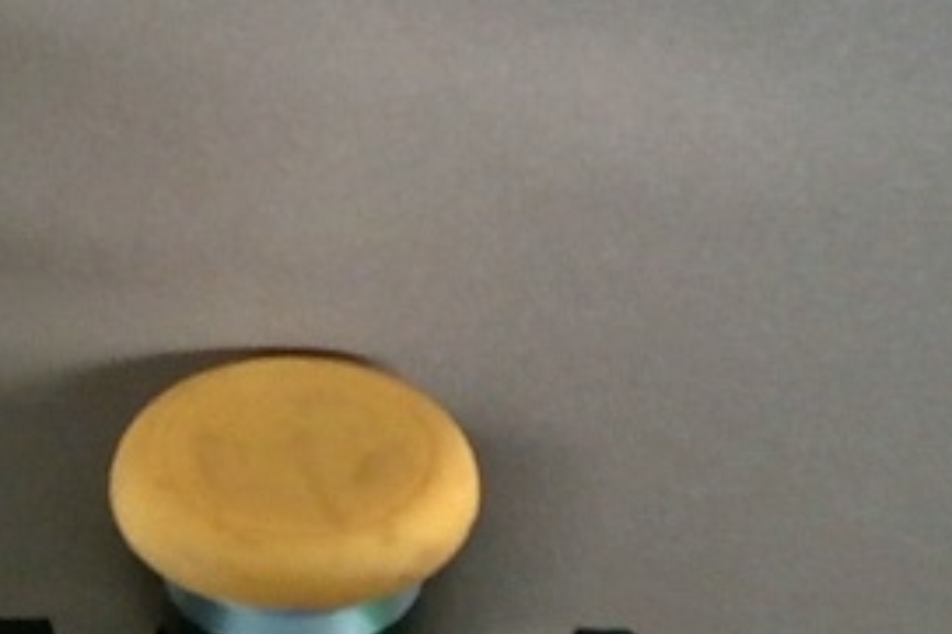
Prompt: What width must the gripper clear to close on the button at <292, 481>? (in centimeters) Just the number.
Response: 3.8

